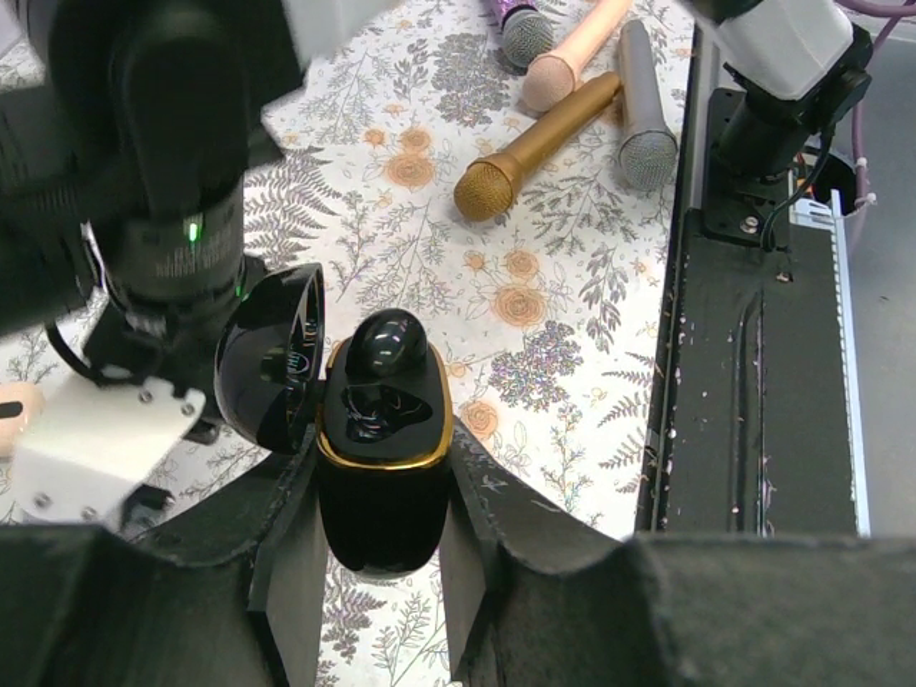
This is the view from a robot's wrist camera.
the gold microphone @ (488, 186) left or right of hand: right
forward fingertip travel left to the gold microphone (mm): 339
